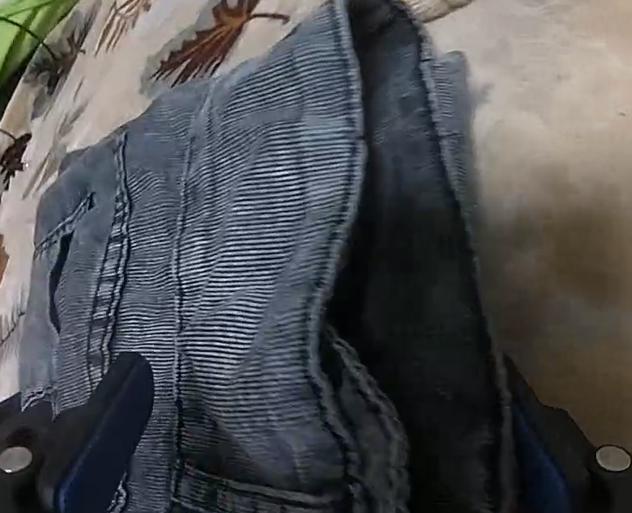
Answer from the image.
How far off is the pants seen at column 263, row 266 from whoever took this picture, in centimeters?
12.4
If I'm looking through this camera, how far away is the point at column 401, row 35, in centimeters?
13.5
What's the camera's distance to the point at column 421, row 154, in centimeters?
11.7
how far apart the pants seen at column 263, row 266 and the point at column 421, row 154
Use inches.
1.9
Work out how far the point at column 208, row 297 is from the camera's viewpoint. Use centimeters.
13.7
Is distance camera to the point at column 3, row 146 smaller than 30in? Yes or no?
Yes.
